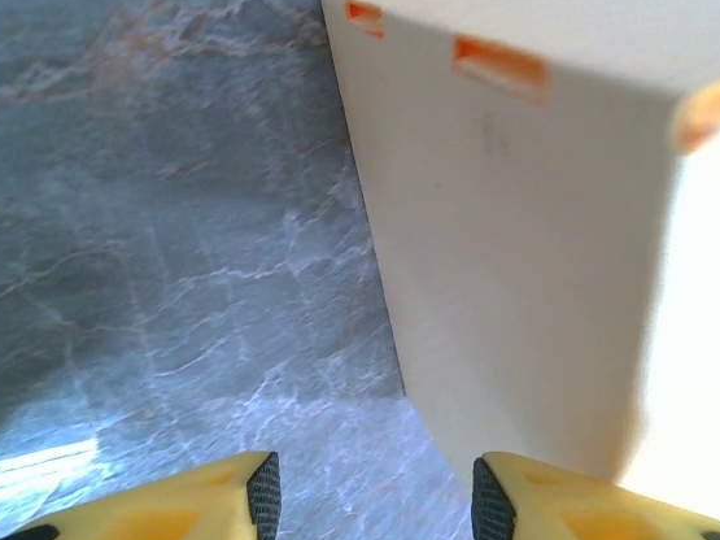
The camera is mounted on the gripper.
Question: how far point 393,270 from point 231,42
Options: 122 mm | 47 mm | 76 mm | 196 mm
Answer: 76 mm

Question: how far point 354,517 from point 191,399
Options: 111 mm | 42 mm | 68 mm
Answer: 111 mm

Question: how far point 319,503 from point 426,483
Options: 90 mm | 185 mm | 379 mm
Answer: 90 mm

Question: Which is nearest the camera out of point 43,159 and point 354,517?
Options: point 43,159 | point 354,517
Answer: point 43,159

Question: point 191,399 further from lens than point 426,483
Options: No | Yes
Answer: No

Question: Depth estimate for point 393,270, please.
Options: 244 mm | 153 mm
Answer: 153 mm

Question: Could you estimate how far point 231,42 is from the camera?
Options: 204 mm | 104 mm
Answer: 104 mm

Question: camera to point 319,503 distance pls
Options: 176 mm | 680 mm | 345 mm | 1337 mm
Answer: 176 mm

